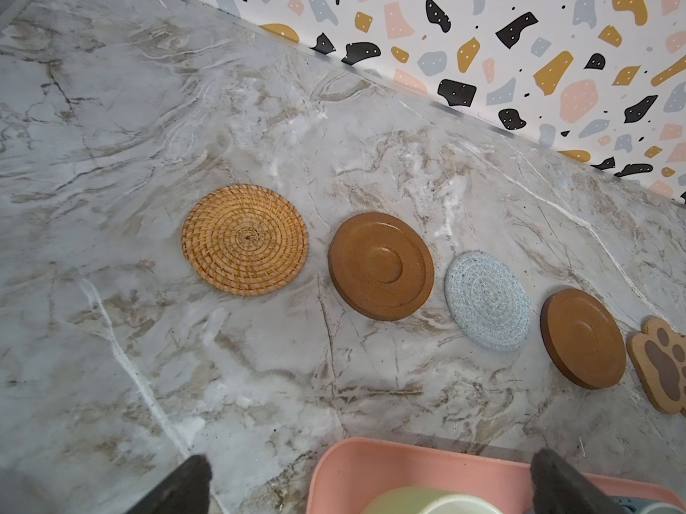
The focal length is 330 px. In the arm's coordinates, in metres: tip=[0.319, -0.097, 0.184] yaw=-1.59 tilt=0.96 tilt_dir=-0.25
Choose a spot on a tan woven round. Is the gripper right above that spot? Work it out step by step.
Tan woven round: pixel (246, 239)
Where the gripper would land: (291, 469)
Gap right in the picture: about -0.057 m
Gap up in the picture: about 0.173 m
Picture right, in the arm's axes = (cos(yaw), sin(yaw)) = (cos(-1.59), sin(-1.59)) = (-0.019, -1.000)
Picture up, in the arm's axes = (-sin(yaw), cos(yaw)) = (1.000, -0.019)
Move = gap right * picture right + gap up * picture up = -0.057 * (-0.019, -1.000) + 0.173 * (1.000, -0.019) = (0.174, 0.054) m
Goal = tip + move = (0.319, -0.097) + (0.174, 0.054) = (0.493, -0.043) m
Length of the move = sqrt(0.174^2 + 0.054^2) = 0.182 m
Lined up (within 0.02 m)? 0.182 >= 0.02, so no
